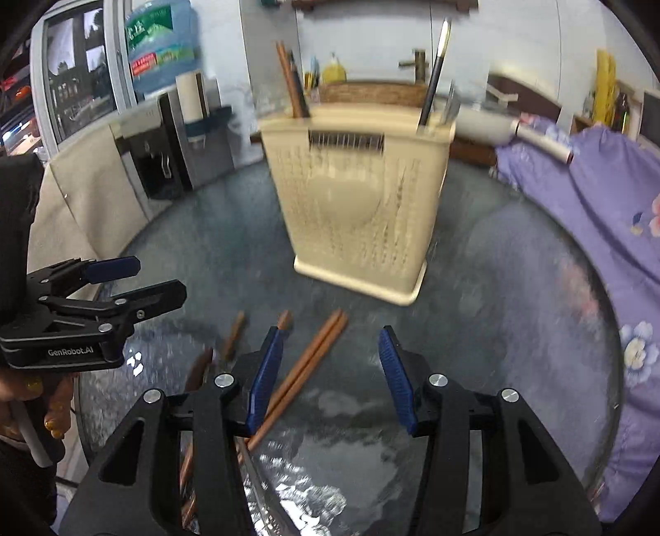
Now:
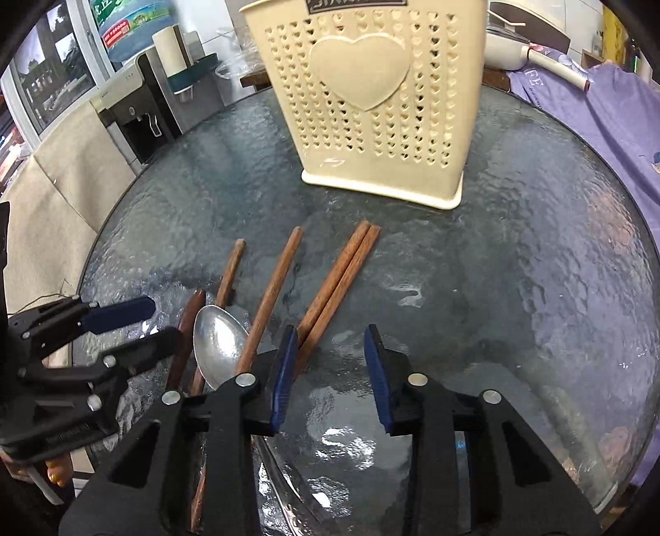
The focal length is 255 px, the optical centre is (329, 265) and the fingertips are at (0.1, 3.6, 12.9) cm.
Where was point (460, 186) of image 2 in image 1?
[418, 284]
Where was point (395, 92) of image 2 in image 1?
[369, 215]
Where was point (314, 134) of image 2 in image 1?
[306, 234]
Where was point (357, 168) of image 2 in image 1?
[336, 265]
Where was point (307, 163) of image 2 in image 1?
[298, 253]
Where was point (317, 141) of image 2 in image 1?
[308, 239]
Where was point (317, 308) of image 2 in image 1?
[297, 373]
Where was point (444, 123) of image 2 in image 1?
[404, 242]
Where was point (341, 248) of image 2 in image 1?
[318, 329]
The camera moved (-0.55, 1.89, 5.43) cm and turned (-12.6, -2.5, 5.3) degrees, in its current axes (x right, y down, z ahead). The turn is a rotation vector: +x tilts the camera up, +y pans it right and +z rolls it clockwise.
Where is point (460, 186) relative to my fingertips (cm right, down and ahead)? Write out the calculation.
Same point in image 1: (418, 284)
Lens distortion: too large to triangulate
Depth ≈ 17.2 cm
Right of the camera ≈ 10.1 cm
Down from the camera ≈ -6.1 cm
From the fingertips = (right, down, depth) - fingertips = (10.1, -6.1, 17.2) - (0.1, 3.6, 12.9) = (10.0, -9.7, 4.3) cm
Is that point where the fingertips would close? no
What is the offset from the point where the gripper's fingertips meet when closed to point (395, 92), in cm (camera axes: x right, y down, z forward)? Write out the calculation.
Same point in image 1: (369, 215)
Lens distortion: too large to triangulate
Depth ≈ 11.4 cm
Right of the camera ≈ 3.7 cm
Down from the camera ≈ -9.7 cm
From the fingertips = (right, down, depth) - fingertips = (3.7, -9.7, 11.4) - (0.1, 3.6, 12.9) = (3.6, -13.3, -1.5) cm
Is that point where the fingertips would close? no
